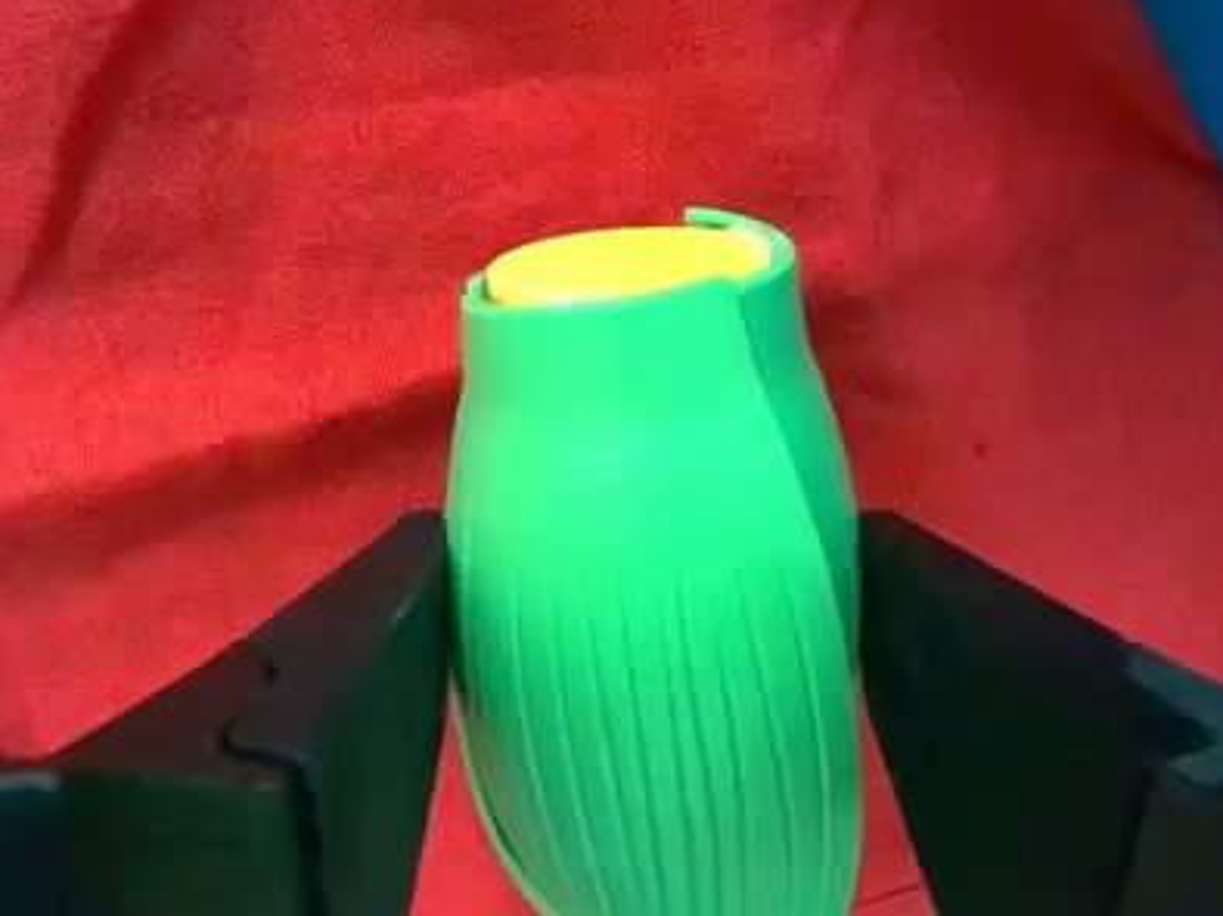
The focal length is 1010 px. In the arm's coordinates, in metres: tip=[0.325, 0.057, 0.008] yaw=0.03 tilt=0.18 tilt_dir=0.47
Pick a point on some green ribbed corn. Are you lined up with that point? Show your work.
Green ribbed corn: at (647, 634)
Going straight down, the gripper lands at: (670, 566)
Error right in the image ≈ -0.007 m
Error up in the image ≈ 0.002 m
Image right, in the arm's axes = (cos(yaw), sin(yaw)) = (cos(0.03), sin(0.03)) = (1.000, 0.030)
Image up, in the arm's axes = (-sin(yaw), cos(yaw)) = (-0.030, 1.000)
Move = error right × image right + error up × image up = -0.007 × (1.000, 0.030) + 0.002 × (-0.030, 1.000) = (-0.007, 0.002) m
New position = tip + move = (0.325, 0.057) + (-0.007, 0.002) = (0.318, 0.059) m
Length of the move = √((-0.007)² + 0.002²) = 0.007 m
Lined up (within 0.02 m)? 0.007 < 0.02, so yes
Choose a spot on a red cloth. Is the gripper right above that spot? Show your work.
Red cloth: at (45, 194)
Going straight down, the gripper lands at: (670, 566)
Error right in the image ≈ -0.066 m
Error up in the image ≈ 0.039 m
Image right, in the arm's axes = (cos(yaw), sin(yaw)) = (cos(0.03), sin(0.03)) = (1.000, 0.030)
Image up, in the arm's axes = (-sin(yaw), cos(yaw)) = (-0.030, 1.000)
Move = error right × image right + error up × image up = -0.066 × (1.000, 0.030) + 0.039 × (-0.030, 1.000) = (-0.067, 0.037) m
New position = tip + move = (0.325, 0.057) + (-0.067, 0.037) = (0.258, 0.094) m
Length of the move = √((-0.067)² + 0.037²) = 0.077 m
Lined up (within 0.02 m)? 0.077 ≥ 0.02, so no
